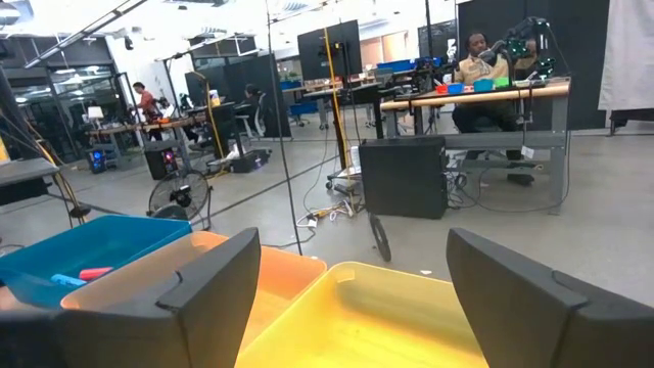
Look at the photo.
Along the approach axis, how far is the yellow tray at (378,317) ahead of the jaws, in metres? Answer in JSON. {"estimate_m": 0.180}
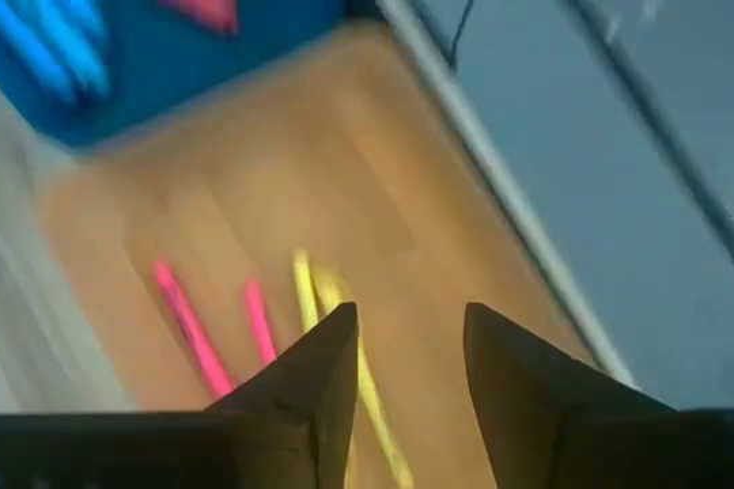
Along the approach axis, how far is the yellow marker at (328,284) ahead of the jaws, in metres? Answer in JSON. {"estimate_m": 0.145}
